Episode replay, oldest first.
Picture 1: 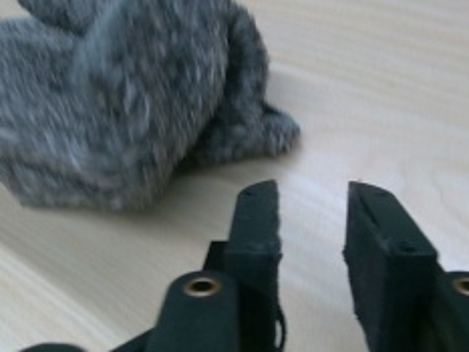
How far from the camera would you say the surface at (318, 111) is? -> 20.4 cm
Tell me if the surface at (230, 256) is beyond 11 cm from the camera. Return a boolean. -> false
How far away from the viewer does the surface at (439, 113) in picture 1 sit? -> 19.0 cm
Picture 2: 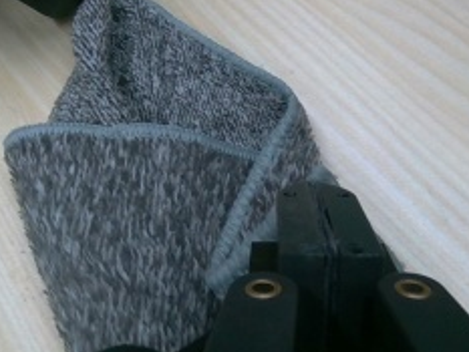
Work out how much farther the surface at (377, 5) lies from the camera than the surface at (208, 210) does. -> 5.3 cm
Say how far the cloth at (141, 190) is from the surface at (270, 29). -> 10.7 cm
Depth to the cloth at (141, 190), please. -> 16.6 cm
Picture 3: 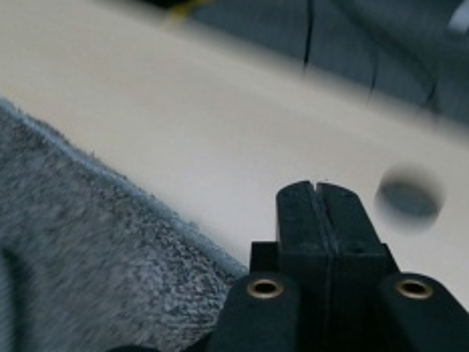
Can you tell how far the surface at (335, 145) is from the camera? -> 36.9 cm
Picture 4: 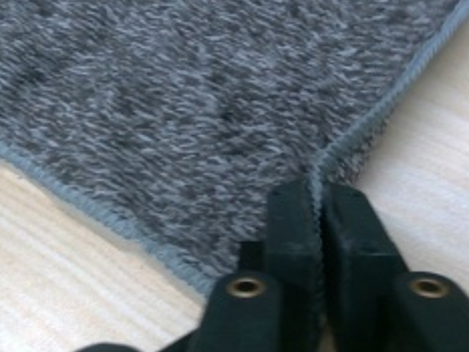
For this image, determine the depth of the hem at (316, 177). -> 9.7 cm
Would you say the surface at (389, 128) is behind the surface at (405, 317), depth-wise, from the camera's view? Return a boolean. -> true
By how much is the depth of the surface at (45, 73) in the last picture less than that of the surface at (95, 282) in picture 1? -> 2.6 cm
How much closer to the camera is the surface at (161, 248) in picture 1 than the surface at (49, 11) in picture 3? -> 33.5 cm
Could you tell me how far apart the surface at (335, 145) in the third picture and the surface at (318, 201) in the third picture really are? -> 26.8 cm
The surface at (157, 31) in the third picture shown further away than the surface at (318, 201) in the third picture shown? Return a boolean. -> true
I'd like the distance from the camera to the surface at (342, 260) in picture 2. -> 7.7 cm
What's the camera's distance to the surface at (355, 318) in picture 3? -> 8.0 cm
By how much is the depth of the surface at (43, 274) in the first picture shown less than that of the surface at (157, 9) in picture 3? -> 142.7 cm
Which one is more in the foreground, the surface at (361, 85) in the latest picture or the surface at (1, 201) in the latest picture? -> the surface at (361, 85) in the latest picture
